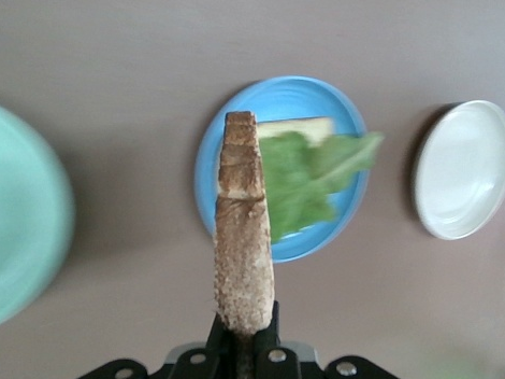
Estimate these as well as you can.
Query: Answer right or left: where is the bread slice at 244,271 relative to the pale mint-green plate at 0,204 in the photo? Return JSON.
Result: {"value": "right"}
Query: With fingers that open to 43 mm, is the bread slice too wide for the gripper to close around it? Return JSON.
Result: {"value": false}
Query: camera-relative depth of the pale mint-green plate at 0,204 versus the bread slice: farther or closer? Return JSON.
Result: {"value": "farther"}
